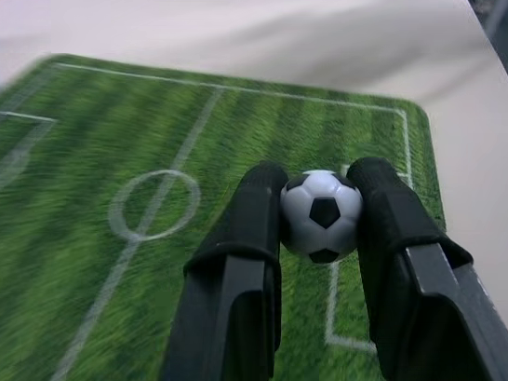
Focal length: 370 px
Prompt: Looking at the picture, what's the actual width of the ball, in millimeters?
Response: 16 mm.

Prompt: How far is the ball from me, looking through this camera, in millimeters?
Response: 81 mm.

